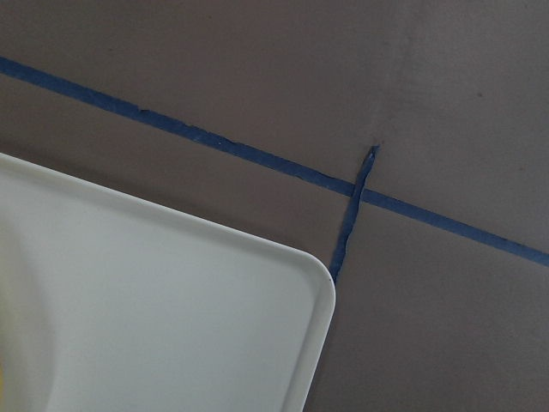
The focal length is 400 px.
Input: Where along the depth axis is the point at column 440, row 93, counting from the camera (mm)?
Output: I'd say 319 millimeters.
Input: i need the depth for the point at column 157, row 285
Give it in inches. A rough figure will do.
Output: Approximately 10 inches.
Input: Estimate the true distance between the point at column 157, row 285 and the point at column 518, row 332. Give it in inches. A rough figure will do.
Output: Looks like 12 inches.
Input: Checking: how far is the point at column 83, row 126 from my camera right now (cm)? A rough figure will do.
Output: That's 26 centimeters.
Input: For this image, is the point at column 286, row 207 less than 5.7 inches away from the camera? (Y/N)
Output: N
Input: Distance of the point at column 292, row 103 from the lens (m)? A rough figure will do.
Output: Looks like 0.29 meters.
